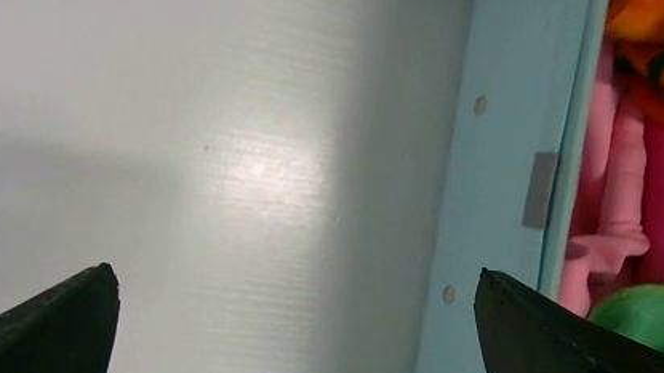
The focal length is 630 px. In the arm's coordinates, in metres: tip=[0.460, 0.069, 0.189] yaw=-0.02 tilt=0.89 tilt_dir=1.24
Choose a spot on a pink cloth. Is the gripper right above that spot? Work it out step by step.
Pink cloth: pixel (607, 236)
Going straight down, the gripper lands at: (190, 231)
Offset right in the image ≈ 0.192 m
Offset up in the image ≈ -0.004 m
Image right, in the arm's axes = (cos(yaw), sin(yaw)) = (cos(-0.02), sin(-0.02)) = (1.000, -0.020)
Image up, in the arm's axes = (-sin(yaw), cos(yaw)) = (0.020, 1.000)
Move = offset right · image right + offset up · image up = 0.192 · (1.000, -0.020) + (-0.004) · (0.020, 1.000) = (0.192, -0.008) m
Target = tip + move = (0.460, 0.069) + (0.192, -0.008) = (0.652, 0.061) m
Length of the move = √(0.192² + (-0.008)²) = 0.192 m
Lined up (within 0.02 m)? 0.192 ≥ 0.02, so no
